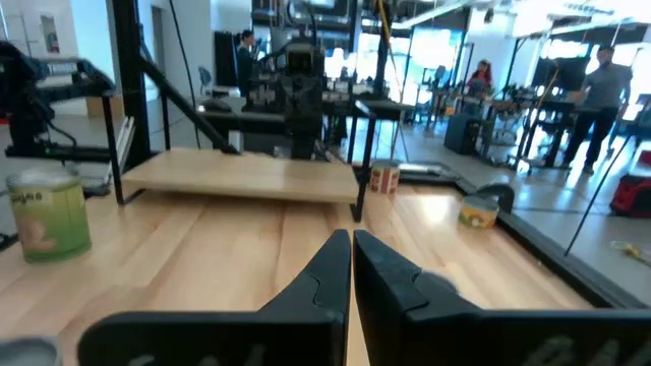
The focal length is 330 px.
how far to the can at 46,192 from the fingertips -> 0.402 meters
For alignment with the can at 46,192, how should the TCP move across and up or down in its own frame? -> left: 0.314 meters, down: 0.078 meters
